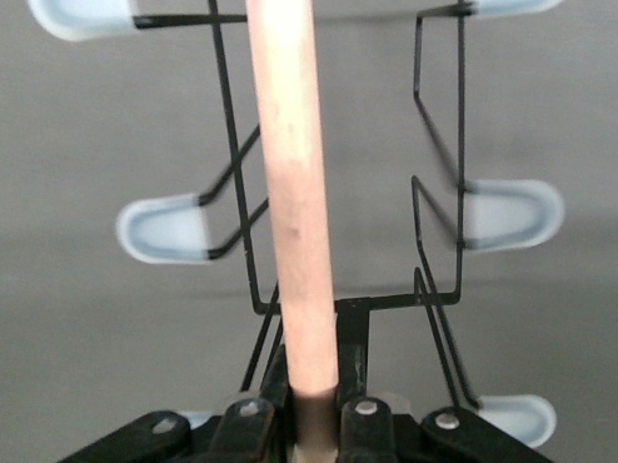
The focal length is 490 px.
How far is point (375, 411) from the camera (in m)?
0.12
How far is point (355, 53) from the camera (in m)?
0.40
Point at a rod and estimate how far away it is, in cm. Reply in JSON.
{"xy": [288, 155], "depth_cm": 10.8}
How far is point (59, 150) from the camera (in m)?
0.41
